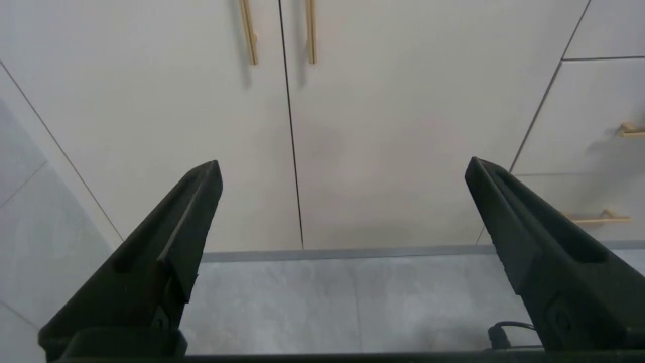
Question: Is the surface at x=328, y=25 more in the foreground than the surface at x=280, y=218? Return a boolean.
Answer: True

Question: From this vantage point, how far off is the surface at x=342, y=326 in centimetres? Digits only.
Answer: 74.3

Question: Need depth of the surface at x=114, y=221 from the camera. In centimetres, please. Digits only.
Answer: 69.2

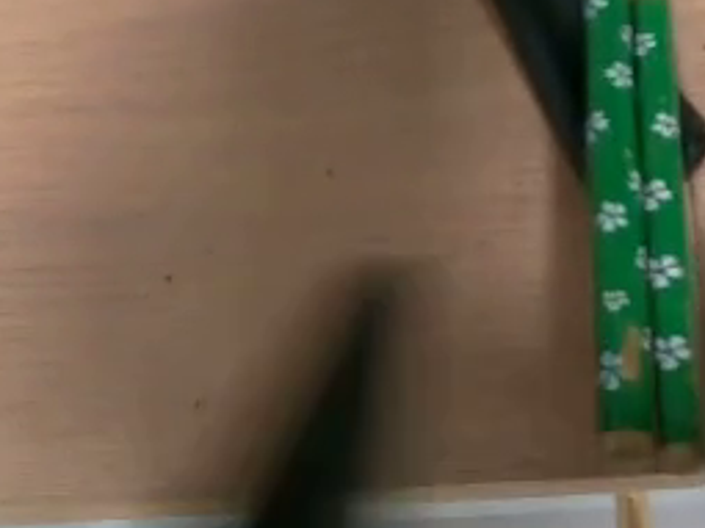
Question: From this vantage point, how far off is the surface at x=537, y=81 in centimetres? Digits only.
Answer: 14.3

Question: Need depth of the surface at x=322, y=9 from the camera. In centimetres, please. Digits only.
Answer: 15.8

